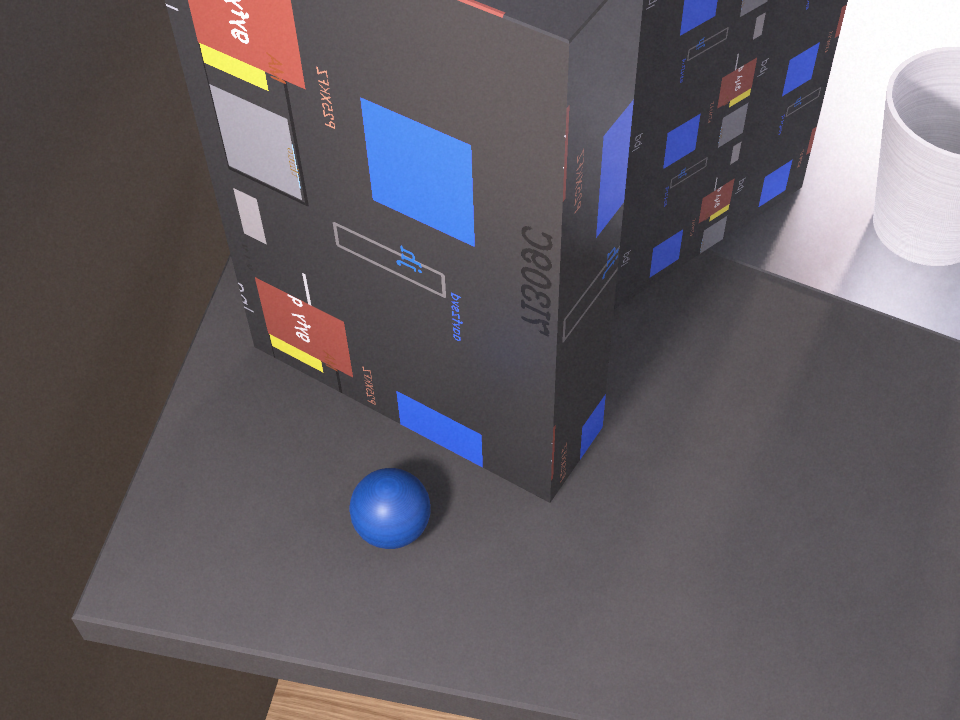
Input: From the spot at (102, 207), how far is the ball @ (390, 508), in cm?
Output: 34.4
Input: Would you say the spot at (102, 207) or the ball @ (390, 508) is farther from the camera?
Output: spot at (102, 207)
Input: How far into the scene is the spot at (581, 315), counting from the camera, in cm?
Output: 58.4
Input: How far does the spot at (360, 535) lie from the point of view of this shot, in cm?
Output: 64.8
